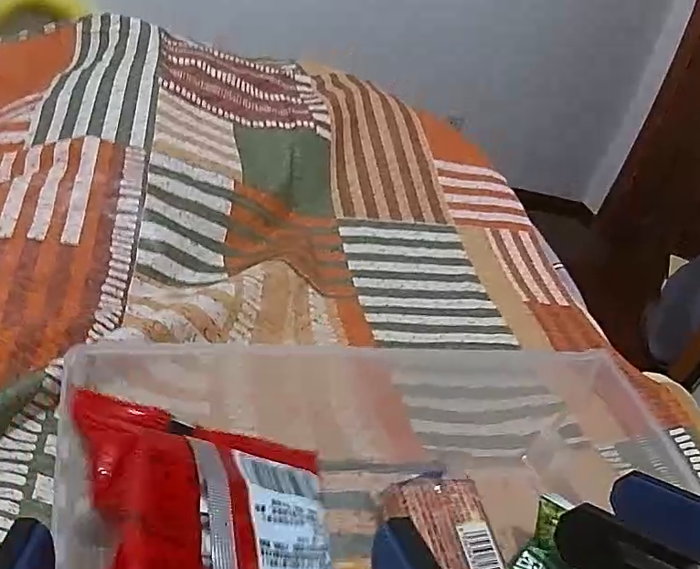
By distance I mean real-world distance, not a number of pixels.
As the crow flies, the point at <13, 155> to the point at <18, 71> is 19.4 centimeters.
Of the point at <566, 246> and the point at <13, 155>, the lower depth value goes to the point at <13, 155>.
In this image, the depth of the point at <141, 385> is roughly 18.3 centimeters.
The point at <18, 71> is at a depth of 50.2 centimeters.
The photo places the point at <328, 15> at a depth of 141.4 centimeters.
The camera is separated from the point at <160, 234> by 39.2 centimeters.
